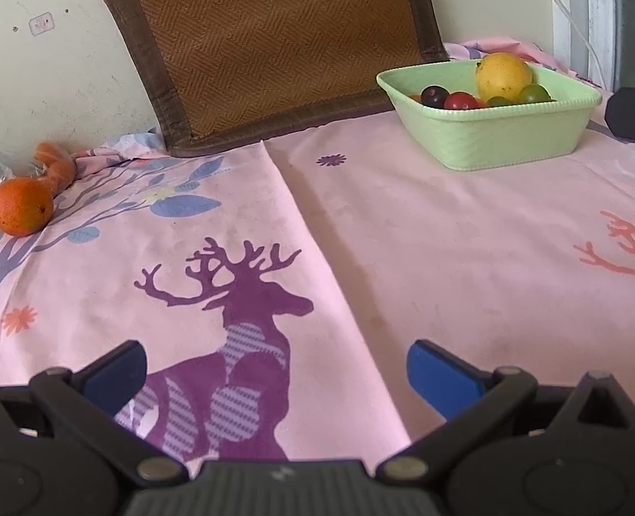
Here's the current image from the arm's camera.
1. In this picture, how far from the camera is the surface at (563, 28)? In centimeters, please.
52.0 centimeters, roughly.
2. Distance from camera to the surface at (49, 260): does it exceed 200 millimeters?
yes
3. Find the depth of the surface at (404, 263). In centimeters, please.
About 23.5 centimeters from the camera.
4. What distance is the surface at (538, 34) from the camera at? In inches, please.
Somewhere near 21.5 inches.
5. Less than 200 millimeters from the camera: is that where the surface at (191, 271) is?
no
